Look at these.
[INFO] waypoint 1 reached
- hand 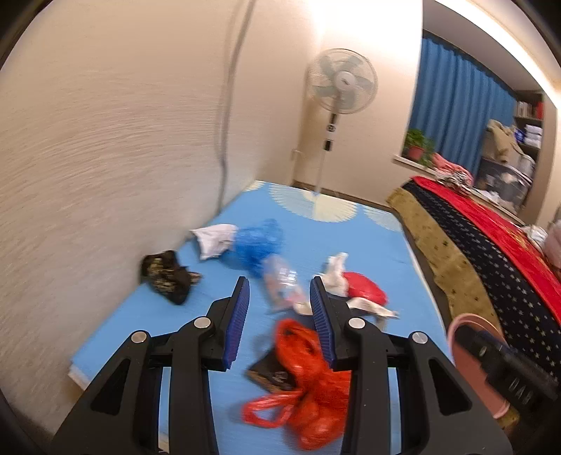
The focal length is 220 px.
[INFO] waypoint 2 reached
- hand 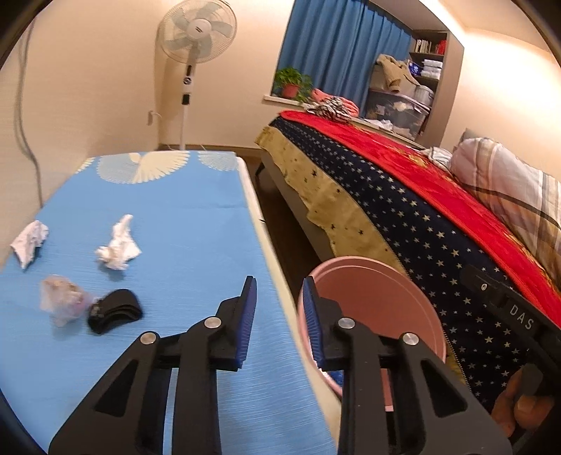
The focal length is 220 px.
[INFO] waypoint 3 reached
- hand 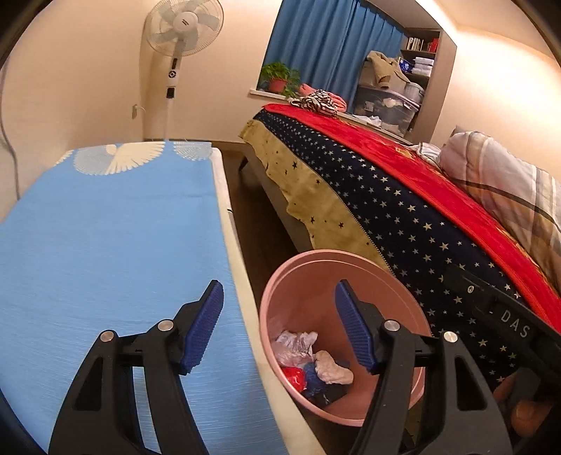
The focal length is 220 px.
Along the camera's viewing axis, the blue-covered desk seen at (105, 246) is 20.1 centimetres out.
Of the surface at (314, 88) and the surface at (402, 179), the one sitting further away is the surface at (314, 88).
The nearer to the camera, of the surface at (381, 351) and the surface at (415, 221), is the surface at (381, 351).
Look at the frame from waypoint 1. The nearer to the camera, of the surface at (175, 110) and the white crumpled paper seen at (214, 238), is the surface at (175, 110).
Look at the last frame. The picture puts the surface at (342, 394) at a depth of 30.0 centimetres.
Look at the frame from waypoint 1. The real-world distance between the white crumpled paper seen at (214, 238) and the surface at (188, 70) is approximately 26.2 centimetres.
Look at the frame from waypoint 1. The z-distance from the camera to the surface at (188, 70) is 21.6 centimetres.
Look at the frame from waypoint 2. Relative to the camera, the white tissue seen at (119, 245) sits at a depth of 20.6 centimetres.
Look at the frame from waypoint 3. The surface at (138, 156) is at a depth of 40.7 centimetres.
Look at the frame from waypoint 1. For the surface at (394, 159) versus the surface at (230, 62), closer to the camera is the surface at (230, 62).
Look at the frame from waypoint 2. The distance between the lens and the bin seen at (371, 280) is 34.8 centimetres.
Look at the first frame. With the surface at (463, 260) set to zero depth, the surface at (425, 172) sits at 93.5 centimetres.
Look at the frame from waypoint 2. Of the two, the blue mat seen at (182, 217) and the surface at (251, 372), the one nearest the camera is the surface at (251, 372).
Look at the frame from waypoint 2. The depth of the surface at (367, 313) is 36.5 centimetres.
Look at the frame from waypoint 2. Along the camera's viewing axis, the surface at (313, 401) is 13.4 centimetres out.
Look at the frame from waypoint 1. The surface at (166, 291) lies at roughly 23.6 centimetres from the camera.
